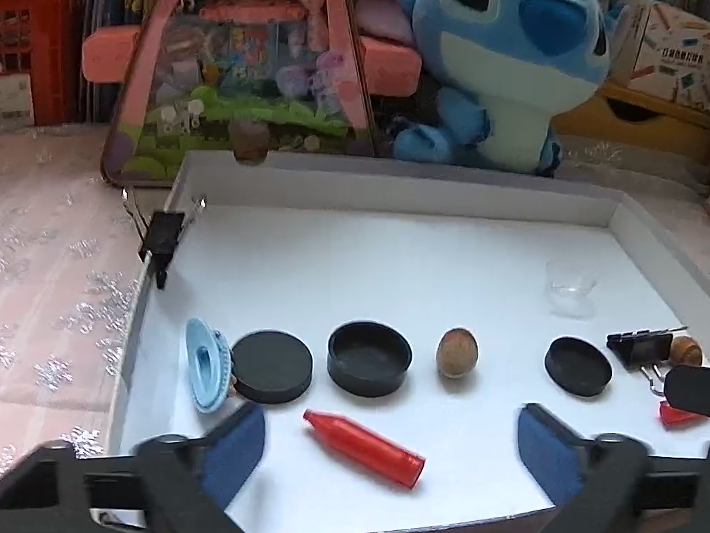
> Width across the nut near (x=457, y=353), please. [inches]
0.7 in
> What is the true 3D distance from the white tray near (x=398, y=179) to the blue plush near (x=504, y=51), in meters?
0.105 m
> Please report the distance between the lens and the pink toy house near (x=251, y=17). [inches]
10.9 in
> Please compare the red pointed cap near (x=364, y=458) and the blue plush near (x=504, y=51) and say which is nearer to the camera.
The red pointed cap
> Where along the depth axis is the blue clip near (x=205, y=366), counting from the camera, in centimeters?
18.4 cm
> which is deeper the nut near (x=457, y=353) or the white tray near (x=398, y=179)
The white tray
